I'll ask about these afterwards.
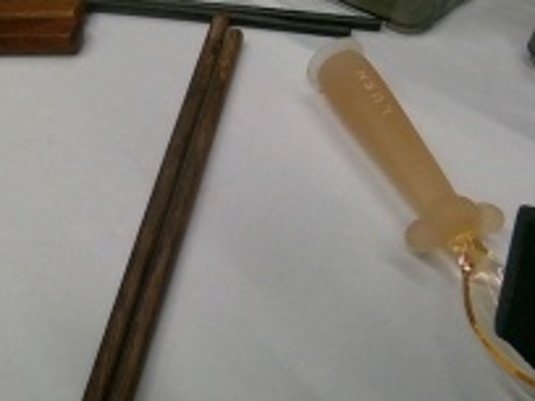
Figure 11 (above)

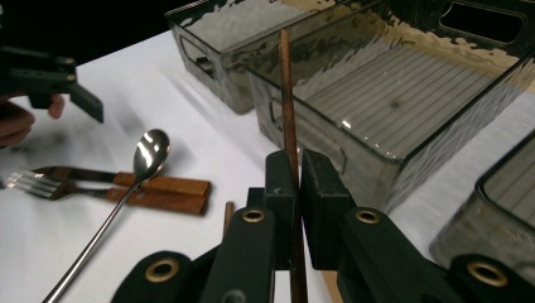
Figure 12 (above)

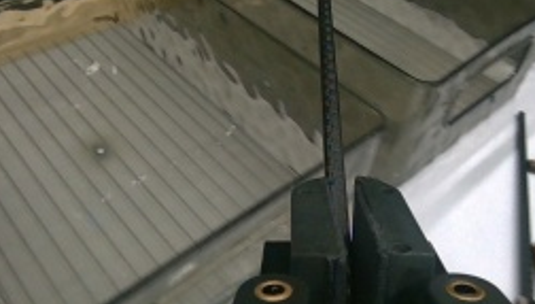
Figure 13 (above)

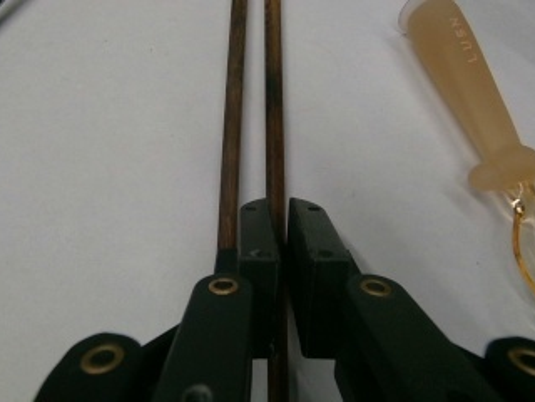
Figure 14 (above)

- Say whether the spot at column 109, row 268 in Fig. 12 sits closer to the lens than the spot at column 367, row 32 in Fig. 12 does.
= Yes.
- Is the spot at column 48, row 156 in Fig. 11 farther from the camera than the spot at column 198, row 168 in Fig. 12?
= No.
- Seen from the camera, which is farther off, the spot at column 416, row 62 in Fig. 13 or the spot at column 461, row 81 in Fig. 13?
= spot at column 416, row 62 in Fig. 13
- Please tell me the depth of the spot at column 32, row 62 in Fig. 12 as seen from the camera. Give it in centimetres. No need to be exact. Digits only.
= 26
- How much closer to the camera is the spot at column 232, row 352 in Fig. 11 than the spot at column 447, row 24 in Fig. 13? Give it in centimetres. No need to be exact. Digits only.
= 21
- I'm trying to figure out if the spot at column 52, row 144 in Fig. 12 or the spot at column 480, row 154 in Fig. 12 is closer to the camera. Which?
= spot at column 480, row 154 in Fig. 12
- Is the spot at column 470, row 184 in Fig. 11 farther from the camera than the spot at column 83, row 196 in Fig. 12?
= No.
